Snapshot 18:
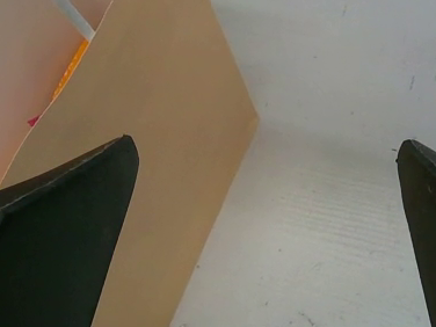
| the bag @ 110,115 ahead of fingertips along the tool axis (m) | 0.037 |
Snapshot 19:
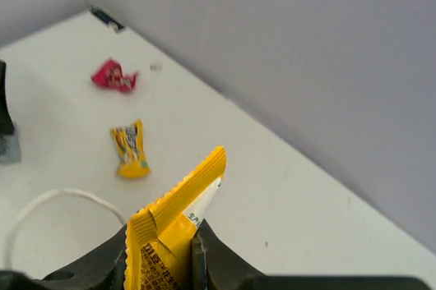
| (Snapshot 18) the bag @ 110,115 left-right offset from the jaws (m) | 0.070 left |
